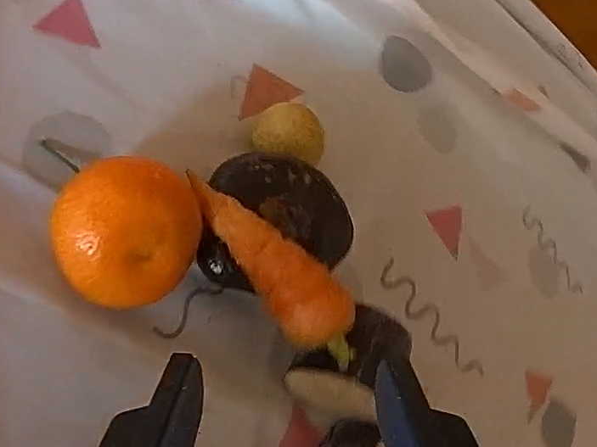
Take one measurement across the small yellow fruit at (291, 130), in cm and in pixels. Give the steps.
True size ≈ 2.6 cm
Opposite edges: (255, 121), (324, 138)
Apparent size = √((324 - 255)² + (138 - 121)²) = 71 px
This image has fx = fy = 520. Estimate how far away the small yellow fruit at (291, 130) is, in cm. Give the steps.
Distance from the camera = focal length × true size / apparent size = 520 × 2.6 / 71 = 19.0 cm
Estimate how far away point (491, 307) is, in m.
0.236
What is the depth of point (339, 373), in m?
0.148
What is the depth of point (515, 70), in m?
0.317
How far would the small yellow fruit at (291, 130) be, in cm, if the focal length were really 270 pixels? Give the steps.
Distance from the camera = focal length × true size / apparent size = 270 × 2.6 / 71 = 9.9 cm
